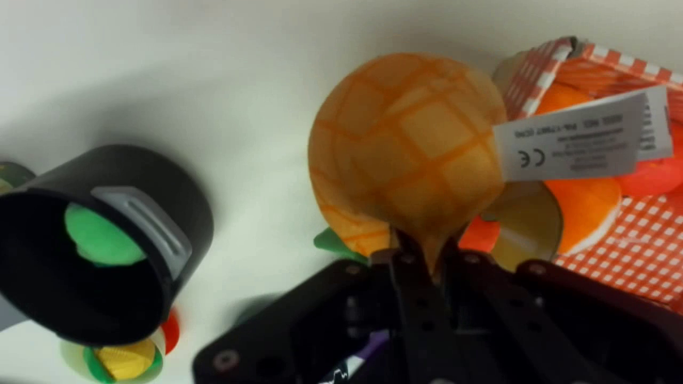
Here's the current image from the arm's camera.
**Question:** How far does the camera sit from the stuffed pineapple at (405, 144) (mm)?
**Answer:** Somewhere near 151 millimeters.

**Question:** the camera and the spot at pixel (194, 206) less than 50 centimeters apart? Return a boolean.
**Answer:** True

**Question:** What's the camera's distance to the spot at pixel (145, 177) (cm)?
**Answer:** Somewhere near 23.2 centimeters.

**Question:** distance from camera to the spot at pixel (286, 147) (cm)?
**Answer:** I'd say 27.3 centimeters.

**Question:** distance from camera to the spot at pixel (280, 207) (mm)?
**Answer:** The spot at pixel (280, 207) sits about 297 millimeters away.

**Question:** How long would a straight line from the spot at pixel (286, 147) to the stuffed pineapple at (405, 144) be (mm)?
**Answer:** They're about 138 millimeters apart.

